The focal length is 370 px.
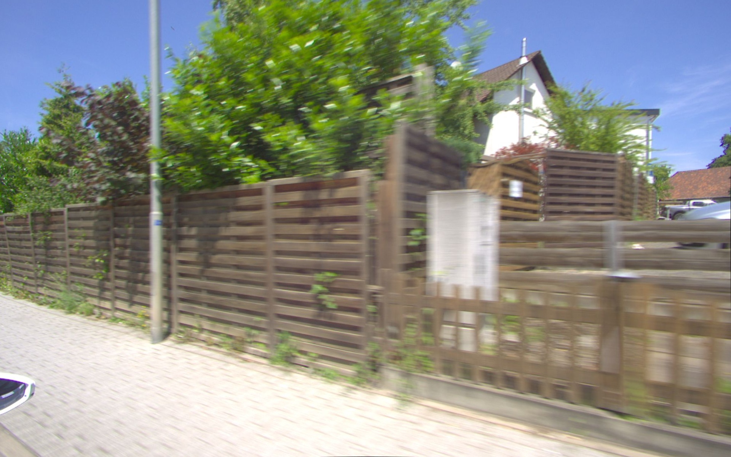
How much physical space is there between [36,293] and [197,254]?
5.90m

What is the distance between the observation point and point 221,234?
4.34 meters

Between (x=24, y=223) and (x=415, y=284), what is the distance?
918 centimetres

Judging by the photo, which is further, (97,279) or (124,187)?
(97,279)

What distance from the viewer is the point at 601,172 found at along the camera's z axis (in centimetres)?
715

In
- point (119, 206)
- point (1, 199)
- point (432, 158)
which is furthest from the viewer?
point (1, 199)

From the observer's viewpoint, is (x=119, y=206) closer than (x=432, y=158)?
No

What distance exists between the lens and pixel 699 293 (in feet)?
11.7

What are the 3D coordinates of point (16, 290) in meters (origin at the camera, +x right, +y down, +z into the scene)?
(-8.14, 1.23, 8.71)

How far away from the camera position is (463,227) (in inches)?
122

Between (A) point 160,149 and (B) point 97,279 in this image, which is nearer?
(A) point 160,149

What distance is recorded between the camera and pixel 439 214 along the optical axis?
10.5 ft

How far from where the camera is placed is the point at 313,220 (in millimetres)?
3611

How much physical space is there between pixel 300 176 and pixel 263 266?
1.02 metres

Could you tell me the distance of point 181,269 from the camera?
478 cm

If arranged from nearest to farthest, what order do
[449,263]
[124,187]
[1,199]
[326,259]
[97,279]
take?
[449,263] < [326,259] < [124,187] < [97,279] < [1,199]

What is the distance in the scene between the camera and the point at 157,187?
4680 millimetres

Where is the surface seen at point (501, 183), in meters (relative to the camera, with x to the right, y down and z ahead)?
(2.00, -0.74, 5.53)

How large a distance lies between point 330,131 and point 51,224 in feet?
23.2

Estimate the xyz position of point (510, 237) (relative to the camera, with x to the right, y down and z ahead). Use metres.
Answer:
(1.78, 0.02, 4.60)

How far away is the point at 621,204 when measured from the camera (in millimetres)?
7697

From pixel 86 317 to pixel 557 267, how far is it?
23.3 ft

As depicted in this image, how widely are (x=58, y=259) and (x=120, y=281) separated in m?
2.55
